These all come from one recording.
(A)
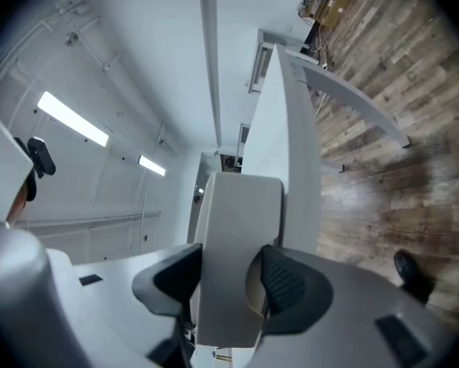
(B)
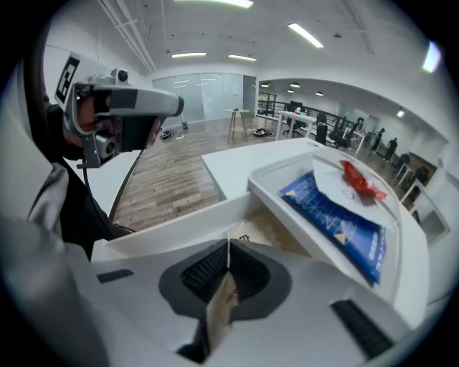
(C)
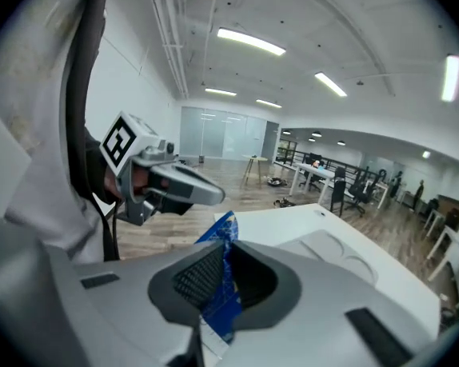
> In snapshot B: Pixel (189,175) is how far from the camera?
5.0 feet.
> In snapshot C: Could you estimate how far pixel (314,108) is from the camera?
12.2 feet.
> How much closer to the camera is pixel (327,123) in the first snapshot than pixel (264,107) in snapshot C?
14.2 feet.
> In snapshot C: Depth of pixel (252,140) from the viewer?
18.6 feet.
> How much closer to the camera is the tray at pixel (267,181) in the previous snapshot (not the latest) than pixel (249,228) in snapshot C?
0.9 feet.
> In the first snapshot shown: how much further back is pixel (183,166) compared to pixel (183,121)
4.7 feet.
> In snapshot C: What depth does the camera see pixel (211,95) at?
15.5 feet.
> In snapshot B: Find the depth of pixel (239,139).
8.5 feet.
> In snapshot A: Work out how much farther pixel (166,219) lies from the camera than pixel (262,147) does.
13.0 feet.
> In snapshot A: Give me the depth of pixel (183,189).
14.7 feet.
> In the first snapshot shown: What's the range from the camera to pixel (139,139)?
8.6 feet.
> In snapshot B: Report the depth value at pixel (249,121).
14.5 feet.
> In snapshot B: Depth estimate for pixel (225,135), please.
9.4 feet.
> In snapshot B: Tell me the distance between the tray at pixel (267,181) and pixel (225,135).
10.3 feet.
